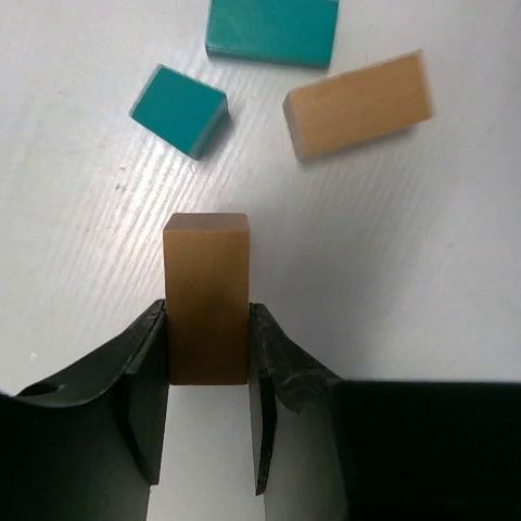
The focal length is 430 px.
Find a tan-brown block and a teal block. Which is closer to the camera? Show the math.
Tan-brown block: pixel (206, 244), depth ≈ 11.8 cm
Teal block: pixel (177, 107), depth ≈ 16.5 cm
Depths: 11.8 < 16.5
Answer: tan-brown block
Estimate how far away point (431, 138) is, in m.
0.185
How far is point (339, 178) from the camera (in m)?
0.188
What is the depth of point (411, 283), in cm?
19.5
